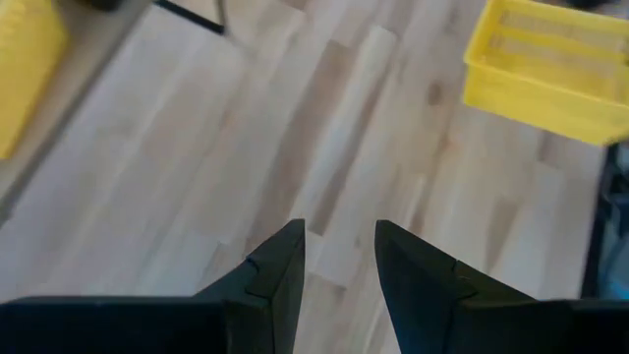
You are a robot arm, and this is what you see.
(1) How far across, left or right, is the yellow basket at pixel <25, 52> from the jaws?
Solution: Left 175 mm.
(2) how far do I still have to push forward to be even with the yellow basket at pixel <25, 52>
Solution: 94 mm.
(3) Up-down offset from the TCP line to the yellow basket at pixel <25, 52>, per the wrist camera?
Solution: Up 62 mm.
